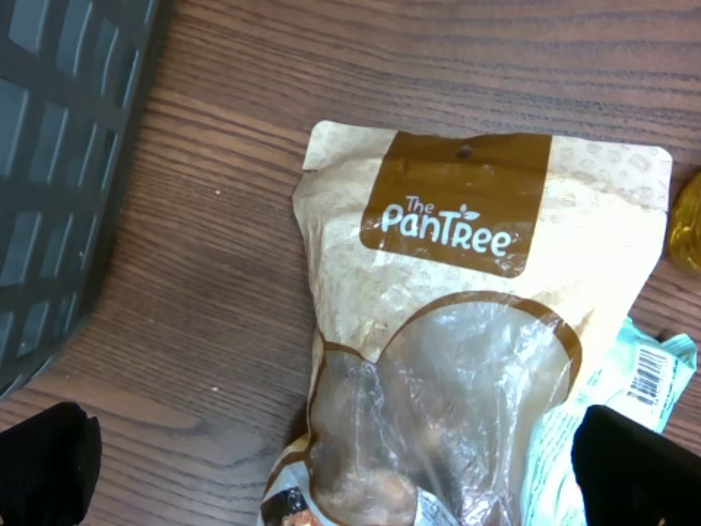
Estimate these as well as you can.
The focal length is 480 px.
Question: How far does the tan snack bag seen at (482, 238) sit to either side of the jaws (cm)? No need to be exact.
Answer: Right: 7 cm

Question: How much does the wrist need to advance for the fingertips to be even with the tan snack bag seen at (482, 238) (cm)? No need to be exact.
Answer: 11 cm

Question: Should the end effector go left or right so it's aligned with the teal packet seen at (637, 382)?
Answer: Right

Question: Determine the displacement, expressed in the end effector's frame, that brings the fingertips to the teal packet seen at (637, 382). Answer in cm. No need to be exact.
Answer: Right: 15 cm, down: 7 cm and forward: 10 cm

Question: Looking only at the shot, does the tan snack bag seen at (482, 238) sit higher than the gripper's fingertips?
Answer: Yes

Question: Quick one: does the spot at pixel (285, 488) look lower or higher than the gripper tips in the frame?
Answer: Lower

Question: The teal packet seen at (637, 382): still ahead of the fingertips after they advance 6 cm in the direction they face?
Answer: Yes

